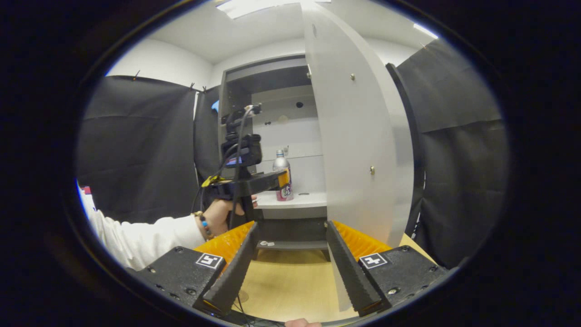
camera-to-spot at pixel (409,164) distance ... 68 millimeters
the spot at pixel (243,230) z distance from camera ... 116 millimeters
estimated depth of the spot at pixel (327,275) ... 406 millimeters
dist the spot at pixel (327,275) to the spot at pixel (409,164) ... 593 millimeters
Euclidean distance the spot at pixel (243,230) to the spot at pixel (271,98) ... 738 millimeters
real distance the spot at pixel (258,273) to the spot at pixel (409,186) ... 627 millimeters
camera-to-spot at pixel (250,268) distance ... 454 millimeters
